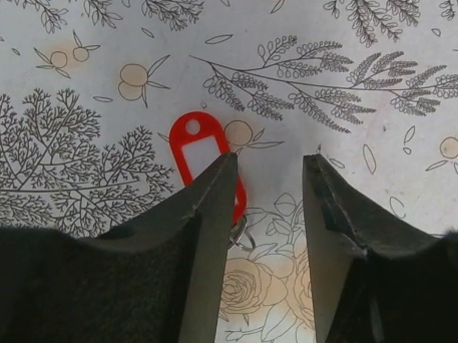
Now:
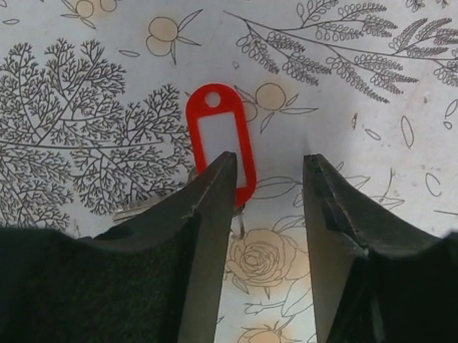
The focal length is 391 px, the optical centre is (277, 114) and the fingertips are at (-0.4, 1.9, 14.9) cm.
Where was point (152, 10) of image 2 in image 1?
[123, 58]
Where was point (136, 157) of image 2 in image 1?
[114, 197]
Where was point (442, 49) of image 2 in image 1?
[397, 80]
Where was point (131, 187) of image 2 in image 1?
[111, 225]
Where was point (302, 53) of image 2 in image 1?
[265, 91]
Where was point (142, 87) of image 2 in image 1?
[117, 130]
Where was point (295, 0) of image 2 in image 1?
[256, 42]
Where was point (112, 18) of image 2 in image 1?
[85, 67]
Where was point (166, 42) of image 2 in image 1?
[137, 87]
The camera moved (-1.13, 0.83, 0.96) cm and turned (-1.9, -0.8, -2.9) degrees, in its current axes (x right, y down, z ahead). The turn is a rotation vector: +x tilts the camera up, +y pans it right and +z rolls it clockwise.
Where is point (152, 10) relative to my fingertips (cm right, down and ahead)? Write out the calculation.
Same point in image 1: (123, 58)
Lens distortion: small
With the camera's turn undone = (123, 58) rotated by (1.9, 0.8, 2.9) degrees = (132, 37)
Shift in y = 37 - 10 = 27 px
Pixels from centre = 37 - 114 = -77 px
Depth = (focal length * move down - pixels from centre * move ahead) / shift = (391 * 0.83 - (-77) * 0.96) / 27 = (324.53 - (-73.92)) / 27 = 398.45 / 27 = 14.8 cm
Right of the camera = (x - centre x) * depth / focal length = (152 - 277) * 14.8 / 391 = -4.7 cm
Down from the camera = (y - centre y) * depth / focal length = (10 - 114) * 14.8 / 391 = -3.9 cm
Offset = (right, down, depth) - fingertips = (-4.7, -3.9, 14.8) - (-0.4, 1.9, 14.9) = (-4.3, -5.8, -0.1) cm
Is that point where the fingertips would close? no
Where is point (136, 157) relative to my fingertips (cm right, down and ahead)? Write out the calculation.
Same point in image 1: (114, 197)
Lens distortion: small
With the camera's turn undone = (114, 197) rotated by (1.9, 0.8, 2.9) degrees = (118, 175)
Shift in x = 118 - 136 = -18 px
Pixels from centre = 118 - 277 = -159 px
Depth = (focal length * move right - pixels from centre * move ahead) / shift = (391 * (-1.13) - (-159) * 0.96) / (-18) = (-441.83 - (-152.64)) / (-18) = -289.19 / (-18) = 16.1 cm
Right of the camera = (x - centre x) * depth / focal length = (136 - 277) * 16.1 / 391 = -5.8 cm
Down from the camera = (y - centre y) * depth / focal length = (157 - 114) * 16.1 / 391 = 1.8 cm
Offset = (right, down, depth) - fingertips = (-5.8, 1.8, 16.1) - (-0.4, 1.9, 14.9) = (-5.4, -0.1, 1.2) cm
Is that point where the fingertips would close? no
